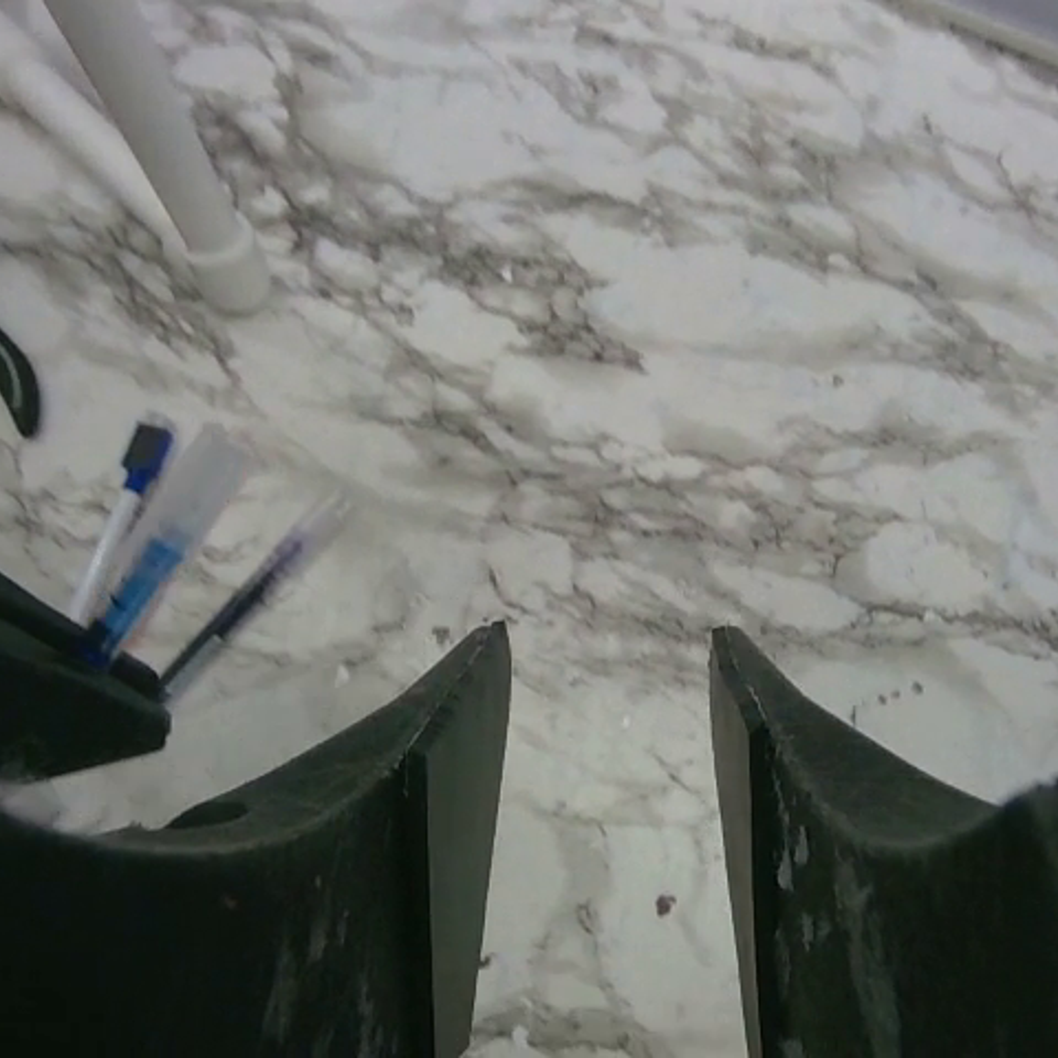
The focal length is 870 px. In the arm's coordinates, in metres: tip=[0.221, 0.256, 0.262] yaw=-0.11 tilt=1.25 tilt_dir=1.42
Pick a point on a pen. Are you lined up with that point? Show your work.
Pen: pixel (318, 527)
Going straight down, the gripper lands at: (566, 790)
Error right in the picture ≈ -0.118 m
Error up in the picture ≈ 0.117 m
Picture right, in the arm's axes = (cos(yaw), sin(yaw)) = (cos(-0.11), sin(-0.11)) = (0.994, -0.110)
Picture up, in the arm's axes = (-sin(yaw), cos(yaw)) = (0.110, 0.994)
Move = error right · picture right + error up · picture up = -0.118 · (0.994, -0.110) + 0.117 · (0.110, 0.994) = (-0.104, 0.129) m
Target = tip + move = (0.221, 0.256) + (-0.104, 0.129) = (0.117, 0.385) m
Length of the move = √((-0.104)² + 0.129²) = 0.166 m
Lined up (within 0.02 m)? 0.166 ≥ 0.02, so no
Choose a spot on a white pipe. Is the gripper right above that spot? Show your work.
White pipe: pixel (137, 67)
Going straight down, the gripper lands at: (566, 790)
Error right in the picture ≈ -0.158 m
Error up in the picture ≈ 0.226 m
Picture right, in the arm's axes = (cos(yaw), sin(yaw)) = (cos(-0.11), sin(-0.11)) = (0.994, -0.110)
Picture up, in the arm's axes = (-sin(yaw), cos(yaw)) = (0.110, 0.994)
Move = error right · picture right + error up · picture up = -0.158 · (0.994, -0.110) + 0.226 · (0.110, 0.994) = (-0.132, 0.242) m
Target = tip + move = (0.221, 0.256) + (-0.132, 0.242) = (0.089, 0.498) m
Length of the move = √((-0.132)² + 0.242²) = 0.276 m
Lined up (within 0.02 m)? 0.276 ≥ 0.02, so no
